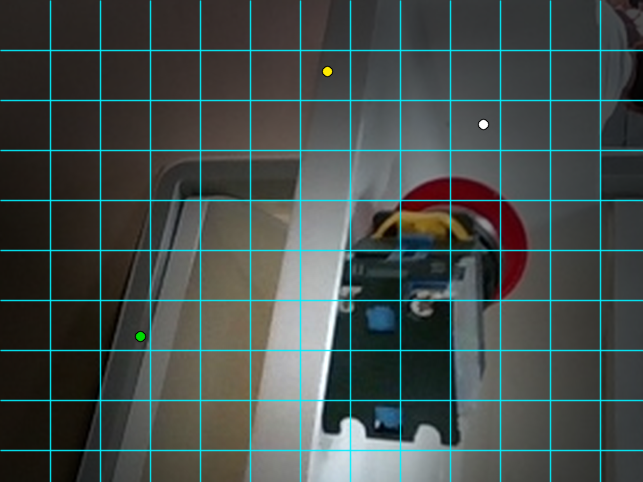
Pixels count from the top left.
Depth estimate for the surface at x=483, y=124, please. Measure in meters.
0.323 m
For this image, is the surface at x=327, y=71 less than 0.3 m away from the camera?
yes
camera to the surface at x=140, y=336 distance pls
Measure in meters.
0.400 m
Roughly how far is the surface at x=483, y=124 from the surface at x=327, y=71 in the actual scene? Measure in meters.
0.137 m
